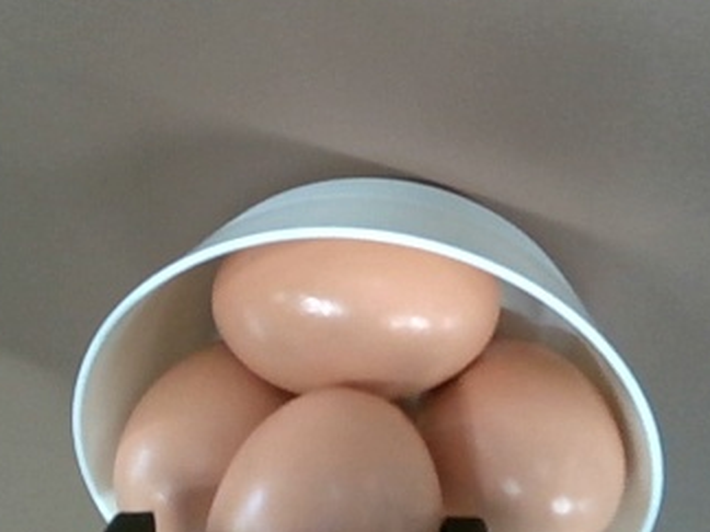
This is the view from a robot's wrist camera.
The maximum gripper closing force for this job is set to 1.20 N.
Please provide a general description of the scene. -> A white, round container holding several smooth brown eggs rests against a plain greyish-brown surface. Light reflects off the glossy shells, and soft shadows fall across the background. Two dark tips are partly visible at the lower edge of the image.
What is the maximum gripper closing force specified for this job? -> 1.20 N
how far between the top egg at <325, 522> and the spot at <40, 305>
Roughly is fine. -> approximately 12 centimetres
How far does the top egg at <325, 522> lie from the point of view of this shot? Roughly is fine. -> approximately 14 centimetres
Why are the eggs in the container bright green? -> The eggs are not green; they are light brown.
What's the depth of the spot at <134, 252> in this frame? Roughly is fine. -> approximately 21 centimetres
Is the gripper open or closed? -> The gripper is open.
